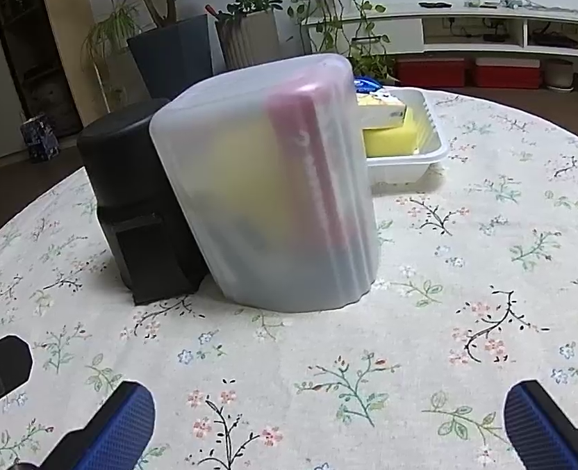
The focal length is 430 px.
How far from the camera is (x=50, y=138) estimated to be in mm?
2331

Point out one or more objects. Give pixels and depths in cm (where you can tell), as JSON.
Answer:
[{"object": "frosted translucent bin", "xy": [275, 191], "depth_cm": 20.3}, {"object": "black bin", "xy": [139, 205], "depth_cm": 24.9}, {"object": "white tray", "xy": [421, 156]}]

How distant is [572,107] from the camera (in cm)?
154.4

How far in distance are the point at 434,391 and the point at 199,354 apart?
127 millimetres

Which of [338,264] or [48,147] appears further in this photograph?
[48,147]

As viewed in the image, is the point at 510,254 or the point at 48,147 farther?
the point at 48,147

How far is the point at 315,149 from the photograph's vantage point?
19.1cm

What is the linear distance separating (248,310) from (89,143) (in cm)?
14.0

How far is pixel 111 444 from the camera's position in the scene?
0.080 metres

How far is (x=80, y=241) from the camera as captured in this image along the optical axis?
0.366m

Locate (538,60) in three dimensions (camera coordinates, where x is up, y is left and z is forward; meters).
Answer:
(0.876, -1.182, 1.685)

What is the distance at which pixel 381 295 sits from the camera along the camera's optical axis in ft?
0.779

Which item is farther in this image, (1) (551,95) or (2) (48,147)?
(2) (48,147)

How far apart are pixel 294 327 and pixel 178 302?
83 mm

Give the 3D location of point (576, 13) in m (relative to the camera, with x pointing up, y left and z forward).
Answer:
(1.116, -1.355, 1.515)

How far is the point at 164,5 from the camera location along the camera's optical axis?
75.90 inches

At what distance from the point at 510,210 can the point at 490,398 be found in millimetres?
160

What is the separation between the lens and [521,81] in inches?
69.17
